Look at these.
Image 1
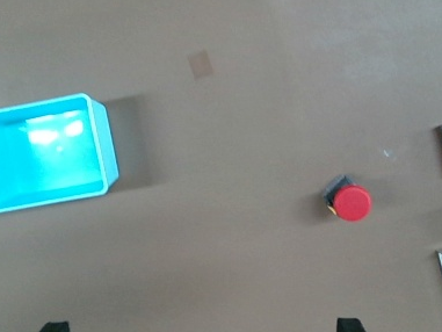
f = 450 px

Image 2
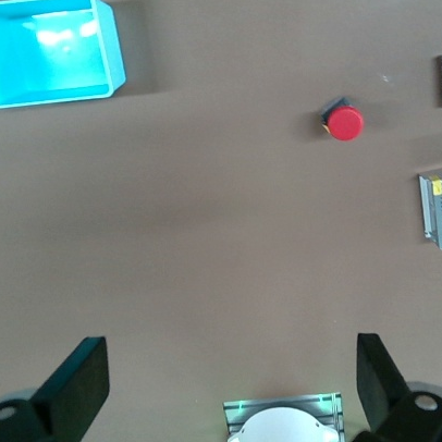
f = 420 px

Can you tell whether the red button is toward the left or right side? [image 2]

right

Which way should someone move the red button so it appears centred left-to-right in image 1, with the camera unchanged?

left

